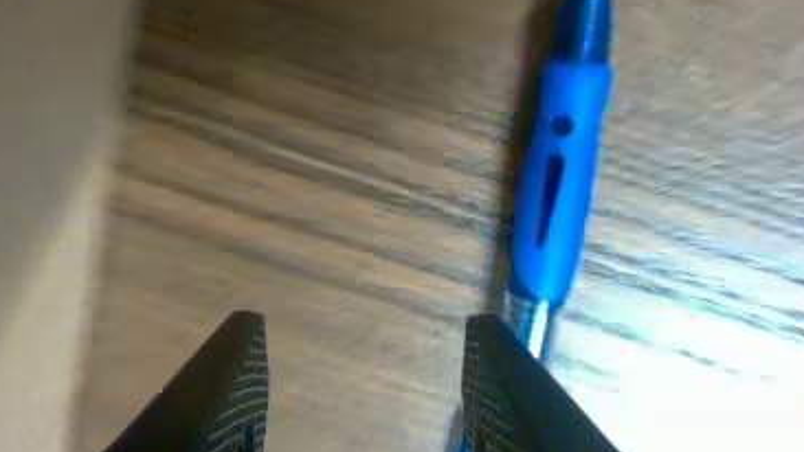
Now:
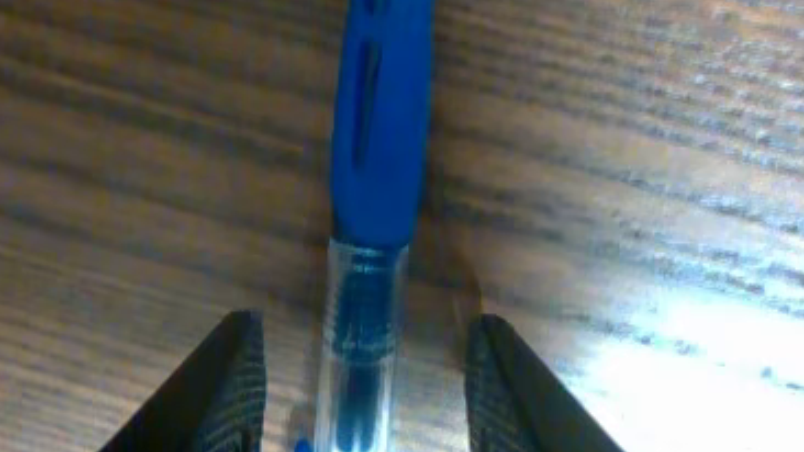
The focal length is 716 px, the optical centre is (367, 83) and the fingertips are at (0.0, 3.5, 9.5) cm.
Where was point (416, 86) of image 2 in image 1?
[586, 187]
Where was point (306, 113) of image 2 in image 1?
[486, 191]
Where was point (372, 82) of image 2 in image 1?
[555, 184]
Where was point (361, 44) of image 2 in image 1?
[548, 156]
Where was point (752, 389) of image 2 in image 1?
[801, 409]
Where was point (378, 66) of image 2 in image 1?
[560, 173]
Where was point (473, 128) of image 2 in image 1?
[617, 210]
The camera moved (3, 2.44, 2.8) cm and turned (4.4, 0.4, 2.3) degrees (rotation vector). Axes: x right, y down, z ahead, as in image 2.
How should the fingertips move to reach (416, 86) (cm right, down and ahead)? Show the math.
Same point in image 1: (586, 187)
Lens distortion: small
With the camera's turn undone = (586, 187) rotated by (-4.4, -0.4, -2.3) degrees = (589, 235)
Parallax in x = 589 - 416 = 173 px
Pixels from centre = 589 - 367 = 222 px
Depth = (focal length * move right - pixels from centre * move ahead) / parallax = (716 * 3 - 222 * 2.8) / 173 = (2148 - 621.6) / 173 = 1526.4 / 173 = 8.8 cm
Right of the camera = (x - centre x) * depth / focal length = (416 - 367) * 8.8 / 716 = 0.6 cm
Down from the camera = (y - centre y) * depth / focal length = (86 - 83) * 8.8 / 716 = 0.0 cm
Offset = (right, down, depth) - fingertips = (0.6, 0.0, 8.8) - (0.0, 3.5, 9.5) = (0.6, -3.5, -0.7) cm
Would the fingertips close on that exact spot? no
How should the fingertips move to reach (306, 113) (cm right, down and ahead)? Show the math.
Same point in image 1: (486, 191)
Lens distortion: small
With the camera's turn undone = (486, 191) rotated by (-4.4, -0.4, -2.3) degrees = (488, 243)
Parallax in x = 488 - 306 = 182 px
Pixels from centre = 488 - 367 = 121 px
Depth = (focal length * move right - pixels from centre * move ahead) / parallax = (716 * 3 - 121 * 2.8) / 182 = (2148 - 338.8) / 182 = 1809.2 / 182 = 9.9 cm
Right of the camera = (x - centre x) * depth / focal length = (306 - 367) * 9.9 / 716 = -0.8 cm
Down from the camera = (y - centre y) * depth / focal length = (113 - 83) * 9.9 / 716 = 0.4 cm
Offset = (right, down, depth) - fingertips = (-0.8, 0.4, 9.9) - (0.0, 3.5, 9.5) = (-0.8, -3.1, 0.4) cm
Would the fingertips close on that exact spot? no
